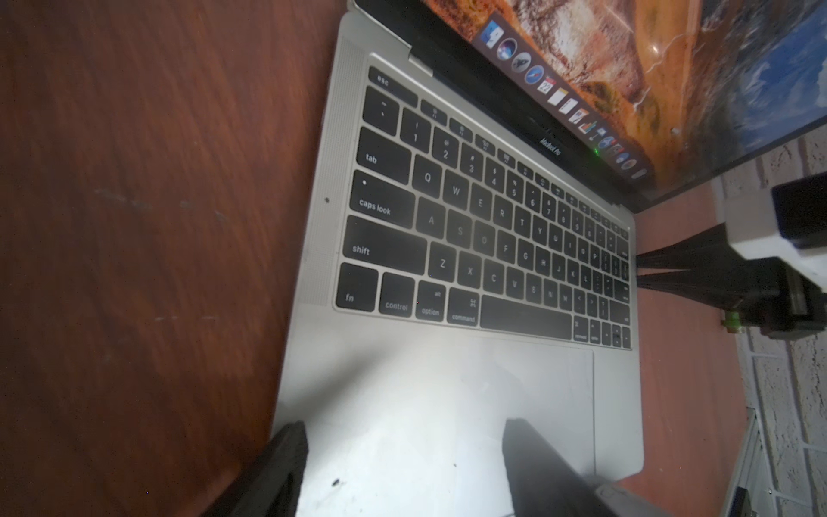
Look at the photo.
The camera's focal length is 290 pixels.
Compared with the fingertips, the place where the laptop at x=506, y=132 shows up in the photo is higher.
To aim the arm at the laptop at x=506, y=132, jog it 6.3 centimeters to the right and 7.6 centimeters up.
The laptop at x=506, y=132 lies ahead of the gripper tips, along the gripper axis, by 13.8 centimeters.
